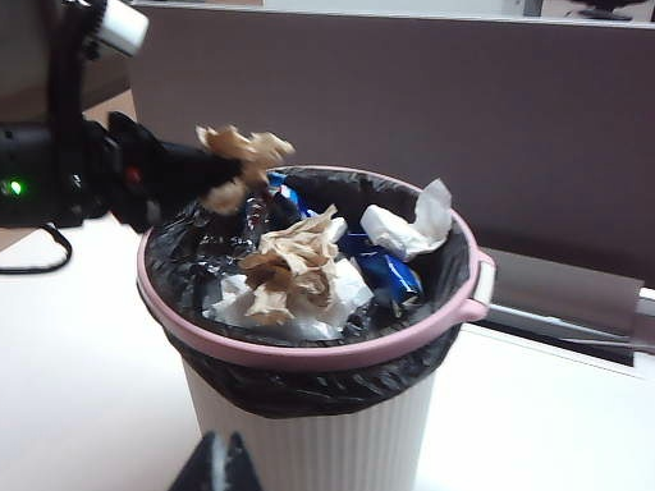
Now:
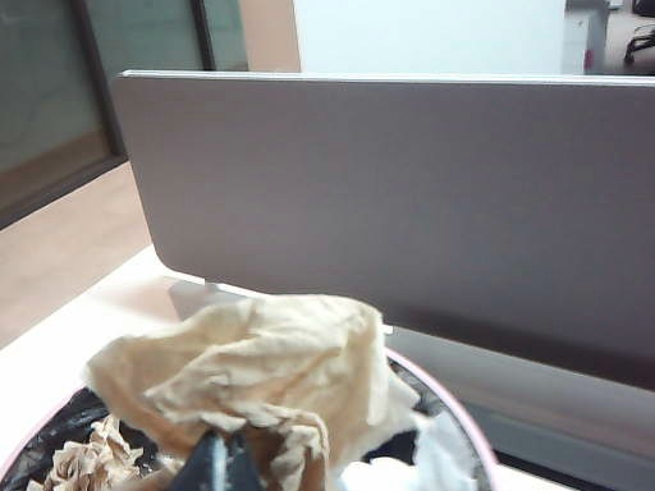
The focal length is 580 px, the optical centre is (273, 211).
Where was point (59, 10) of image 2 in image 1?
out of view
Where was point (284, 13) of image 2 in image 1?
out of view
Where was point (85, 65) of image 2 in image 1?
[40, 14]
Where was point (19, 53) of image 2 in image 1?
out of view
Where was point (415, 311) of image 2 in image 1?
hidden
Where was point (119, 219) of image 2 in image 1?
hidden
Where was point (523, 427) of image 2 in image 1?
hidden
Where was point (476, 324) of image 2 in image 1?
hidden
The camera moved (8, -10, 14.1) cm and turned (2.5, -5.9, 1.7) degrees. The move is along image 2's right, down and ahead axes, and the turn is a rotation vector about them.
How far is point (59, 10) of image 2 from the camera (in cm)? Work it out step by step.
Match in image 1: out of view, so can't triangulate
Depth by eye ≈ 322.6 cm
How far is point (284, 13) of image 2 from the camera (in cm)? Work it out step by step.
Match in image 1: out of view, so can't triangulate
Depth by eye ≈ 189.7 cm
